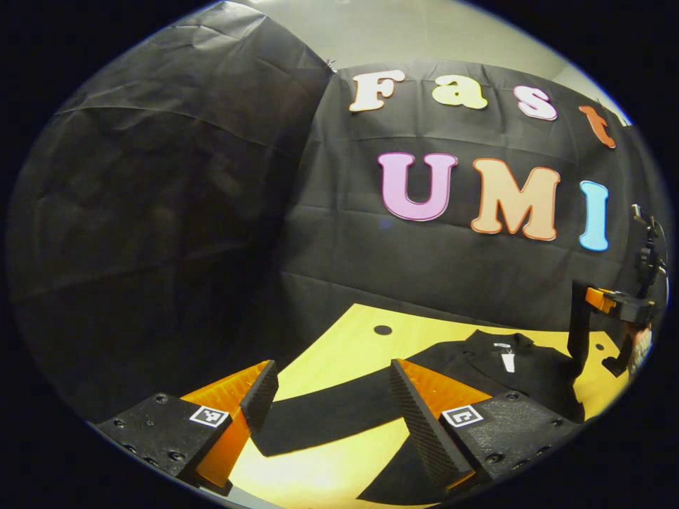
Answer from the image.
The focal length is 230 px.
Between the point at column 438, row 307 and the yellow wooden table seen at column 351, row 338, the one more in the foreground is the yellow wooden table seen at column 351, row 338.
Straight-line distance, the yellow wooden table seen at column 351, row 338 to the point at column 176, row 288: 17.5 inches.
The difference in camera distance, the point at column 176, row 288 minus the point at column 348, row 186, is -20.2 inches.
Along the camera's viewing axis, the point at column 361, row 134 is 34.3 inches out.
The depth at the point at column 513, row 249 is 23.8 inches.
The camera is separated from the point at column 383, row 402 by 12.0 inches.
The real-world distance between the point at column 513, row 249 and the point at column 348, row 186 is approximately 28.4 inches.
